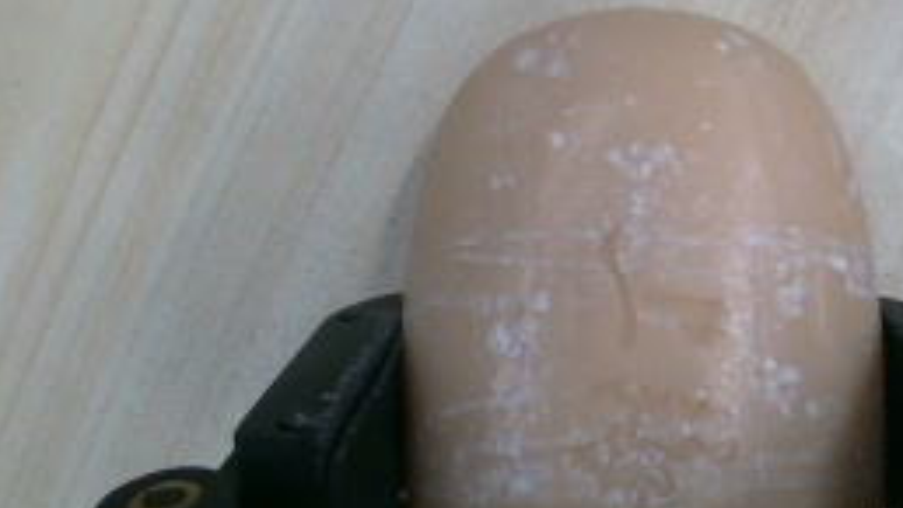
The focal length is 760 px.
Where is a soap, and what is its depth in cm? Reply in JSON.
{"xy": [638, 355], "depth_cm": 7.2}
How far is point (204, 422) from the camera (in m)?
0.111
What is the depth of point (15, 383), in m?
0.113
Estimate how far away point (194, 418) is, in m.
0.112
